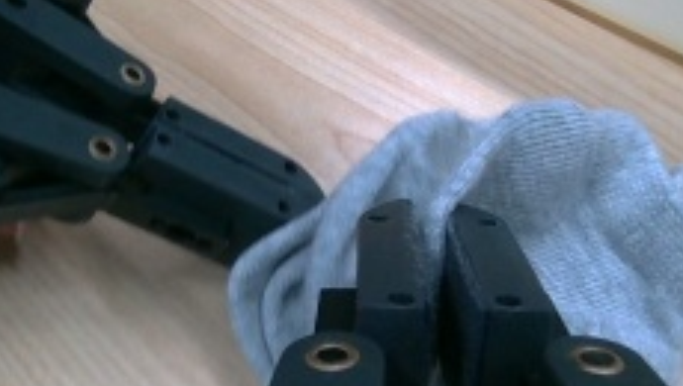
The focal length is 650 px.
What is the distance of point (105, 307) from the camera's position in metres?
0.150

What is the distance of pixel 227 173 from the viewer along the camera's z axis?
129 mm

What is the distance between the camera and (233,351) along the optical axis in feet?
0.458

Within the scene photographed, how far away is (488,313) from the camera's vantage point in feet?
0.227

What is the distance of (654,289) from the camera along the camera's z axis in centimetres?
11.4

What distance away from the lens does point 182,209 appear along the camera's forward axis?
13.0 cm

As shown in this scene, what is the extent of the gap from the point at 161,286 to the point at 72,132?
0.049 meters

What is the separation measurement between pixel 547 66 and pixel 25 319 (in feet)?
0.498

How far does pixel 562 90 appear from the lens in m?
0.179

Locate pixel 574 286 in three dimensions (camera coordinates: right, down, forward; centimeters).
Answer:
(4.2, 1.7, 11.2)

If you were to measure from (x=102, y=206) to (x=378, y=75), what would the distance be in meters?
0.094

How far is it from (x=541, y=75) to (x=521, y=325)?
0.426 ft

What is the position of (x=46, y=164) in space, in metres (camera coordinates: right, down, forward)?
(-0.050, -0.005, 0.112)

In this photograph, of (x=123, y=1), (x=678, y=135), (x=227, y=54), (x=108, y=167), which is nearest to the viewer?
(x=108, y=167)

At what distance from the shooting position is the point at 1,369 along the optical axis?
142 millimetres

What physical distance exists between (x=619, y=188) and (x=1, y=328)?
5.31 inches

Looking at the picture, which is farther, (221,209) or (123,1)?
(123,1)

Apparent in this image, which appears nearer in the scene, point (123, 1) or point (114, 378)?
point (114, 378)

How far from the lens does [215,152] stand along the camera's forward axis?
131 millimetres

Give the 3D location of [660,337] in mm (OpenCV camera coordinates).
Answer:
(58, 26, 114)

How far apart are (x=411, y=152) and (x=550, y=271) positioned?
0.116 ft

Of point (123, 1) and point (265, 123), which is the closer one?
point (265, 123)

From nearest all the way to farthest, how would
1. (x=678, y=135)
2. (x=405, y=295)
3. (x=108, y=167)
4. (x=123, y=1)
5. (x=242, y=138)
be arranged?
(x=405, y=295)
(x=108, y=167)
(x=242, y=138)
(x=678, y=135)
(x=123, y=1)
